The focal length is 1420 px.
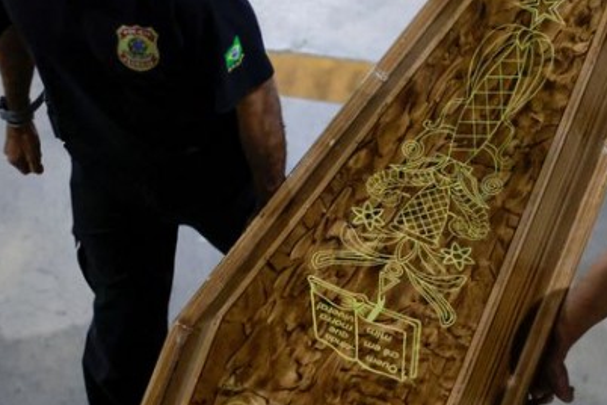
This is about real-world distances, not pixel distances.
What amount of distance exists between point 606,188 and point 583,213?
99mm

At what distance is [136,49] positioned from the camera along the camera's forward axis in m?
2.79

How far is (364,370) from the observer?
9.21 feet

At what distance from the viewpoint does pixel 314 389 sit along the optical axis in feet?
9.17

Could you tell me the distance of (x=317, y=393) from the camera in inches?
110

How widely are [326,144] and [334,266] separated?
10.7 inches

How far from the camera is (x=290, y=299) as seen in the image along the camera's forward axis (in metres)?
2.88

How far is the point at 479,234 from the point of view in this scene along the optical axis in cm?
296

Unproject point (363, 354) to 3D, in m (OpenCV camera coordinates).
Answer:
(0.12, 0.30, 2.83)

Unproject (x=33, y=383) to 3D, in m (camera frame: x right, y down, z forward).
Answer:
(-0.70, 0.47, 3.78)

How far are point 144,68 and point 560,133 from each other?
914 millimetres

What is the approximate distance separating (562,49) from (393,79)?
396 millimetres

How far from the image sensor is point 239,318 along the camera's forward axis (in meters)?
2.85

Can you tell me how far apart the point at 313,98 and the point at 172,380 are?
63.6 inches

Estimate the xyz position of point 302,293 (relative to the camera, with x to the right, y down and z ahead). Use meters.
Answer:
(0.00, 0.19, 2.88)

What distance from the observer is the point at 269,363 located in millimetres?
2822

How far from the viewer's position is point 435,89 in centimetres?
312

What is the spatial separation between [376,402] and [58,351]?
4.31ft
